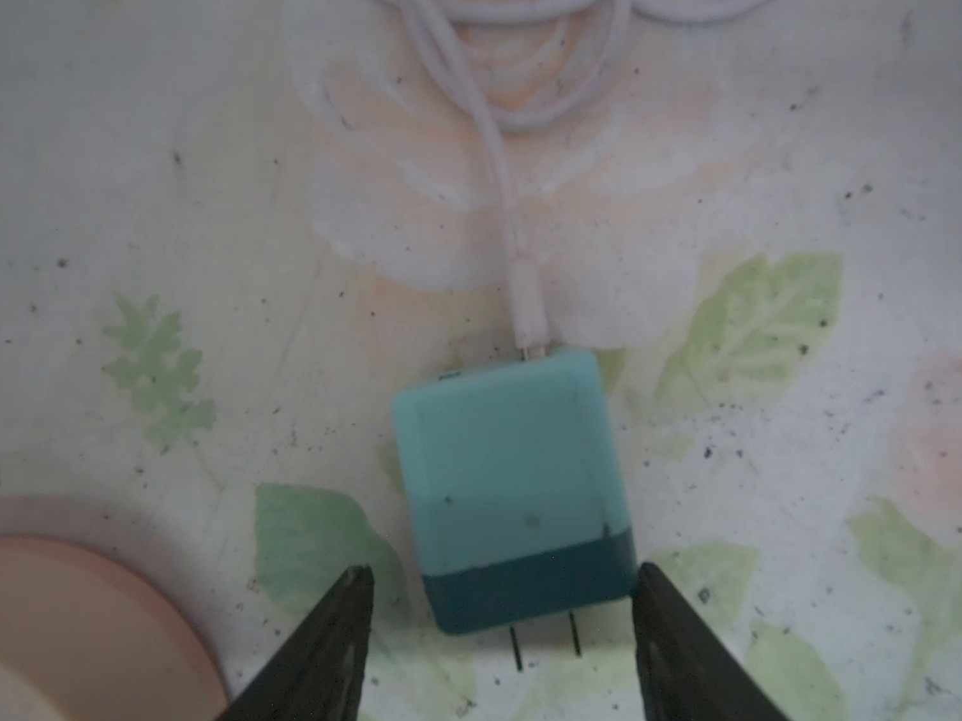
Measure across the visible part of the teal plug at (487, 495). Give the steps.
Real size ≈ 3.9 cm
Endpoints: (410, 512), (618, 468)
Apparent size = √((618 − 410)² + (512 − 468)²) = 213 px
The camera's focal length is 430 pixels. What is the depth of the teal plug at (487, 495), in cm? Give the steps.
Distance from the camera = focal length × real size / apparent size = 430 × 3.9 / 213 = 7.9 cm
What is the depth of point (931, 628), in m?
0.109
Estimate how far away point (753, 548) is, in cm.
10.7
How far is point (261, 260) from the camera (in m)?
0.101
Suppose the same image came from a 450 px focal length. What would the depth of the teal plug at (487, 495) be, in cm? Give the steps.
Distance from the camera = focal length × real size / apparent size = 450 × 3.9 / 213 = 8.2 cm
